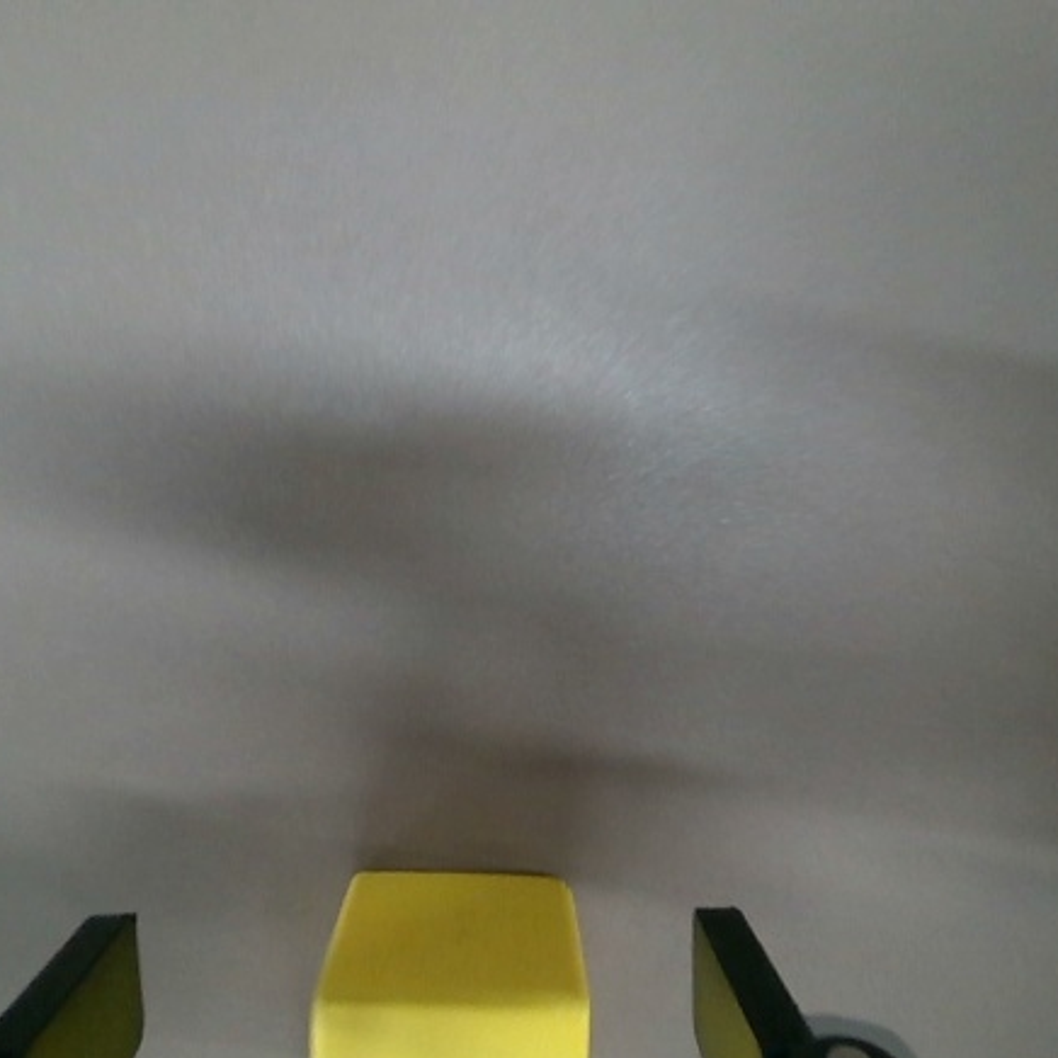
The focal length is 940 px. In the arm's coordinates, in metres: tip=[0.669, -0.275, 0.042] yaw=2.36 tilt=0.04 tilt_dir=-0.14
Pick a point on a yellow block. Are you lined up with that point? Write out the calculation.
Yellow block: at (452, 996)
Where the gripper would land: (435, 826)
Gap right in the picture ≈ 0.006 m
Gap up in the picture ≈ -0.012 m
Picture right, in the arm's axes = (cos(yaw), sin(yaw)) = (cos(2.36), sin(2.36)) = (-0.710, 0.704)
Picture up, in the arm's axes = (-sin(yaw), cos(yaw)) = (-0.704, -0.710)
Move = gap right · picture right + gap up · picture up = 0.006 · (-0.710, 0.704) + (-0.012) · (-0.704, -0.710) = (0.004, 0.013) m
New position = tip + move = (0.669, -0.275) + (0.004, 0.013) = (0.673, -0.262) m
Distance to move = √(0.004² + 0.013²) = 0.014 m
Lined up (within 0.02 m)? 0.014 < 0.02, so yes
